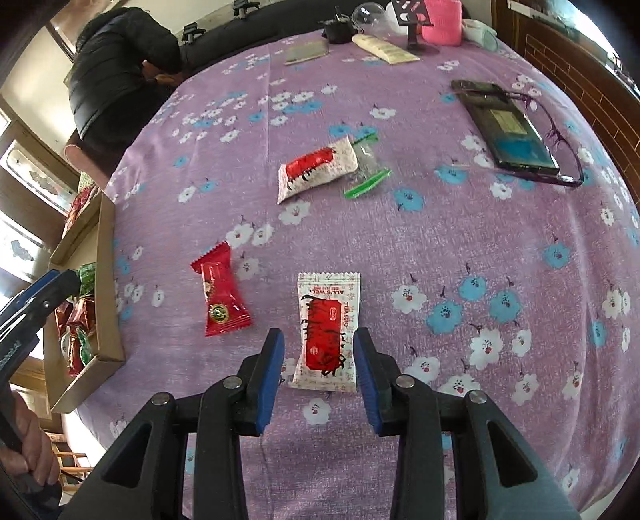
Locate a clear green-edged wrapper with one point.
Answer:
(366,168)

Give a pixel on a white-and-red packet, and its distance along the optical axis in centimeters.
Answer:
(326,332), 13.3 centimeters

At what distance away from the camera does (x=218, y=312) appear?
0.155 m

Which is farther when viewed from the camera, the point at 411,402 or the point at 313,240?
the point at 313,240

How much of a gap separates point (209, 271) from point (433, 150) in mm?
205

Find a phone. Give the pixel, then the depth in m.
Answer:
(508, 128), 0.155 m

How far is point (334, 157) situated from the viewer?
6.60 inches

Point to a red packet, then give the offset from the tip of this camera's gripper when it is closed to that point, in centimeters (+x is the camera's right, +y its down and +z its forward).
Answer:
(220,291), offset (-6.9, -2.2, 2.9)

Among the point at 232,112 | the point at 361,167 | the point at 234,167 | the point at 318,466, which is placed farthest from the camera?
the point at 232,112

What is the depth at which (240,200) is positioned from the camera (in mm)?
209

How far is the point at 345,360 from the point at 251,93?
1.266 feet

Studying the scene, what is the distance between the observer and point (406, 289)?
14.2 cm

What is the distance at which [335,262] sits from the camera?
0.531ft

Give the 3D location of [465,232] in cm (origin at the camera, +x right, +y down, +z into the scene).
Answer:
(9.9, -2.6, 14.4)

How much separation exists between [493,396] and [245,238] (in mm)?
208

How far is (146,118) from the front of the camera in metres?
0.660

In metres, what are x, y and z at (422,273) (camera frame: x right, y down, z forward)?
(0.064, 0.002, 0.143)

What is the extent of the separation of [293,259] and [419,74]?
0.968 ft

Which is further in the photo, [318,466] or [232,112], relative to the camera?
[232,112]

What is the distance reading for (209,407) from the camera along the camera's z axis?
2.42 inches

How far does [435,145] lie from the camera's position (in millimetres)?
177
